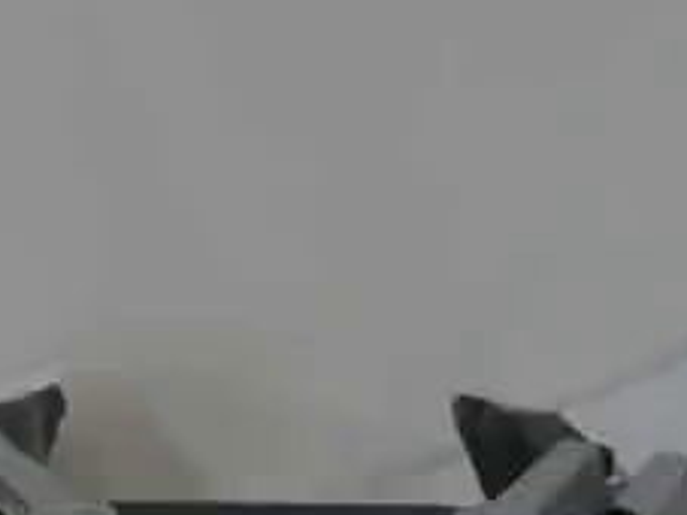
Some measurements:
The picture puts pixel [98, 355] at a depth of 31.1 in.
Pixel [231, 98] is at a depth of 28.2 in.
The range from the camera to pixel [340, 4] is 27.1 in.
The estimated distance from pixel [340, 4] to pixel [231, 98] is 4.1 in.
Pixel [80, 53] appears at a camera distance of 28.3 in.
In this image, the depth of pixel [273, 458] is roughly 31.5 in.
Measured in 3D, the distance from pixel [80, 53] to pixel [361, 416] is 13.6 in.
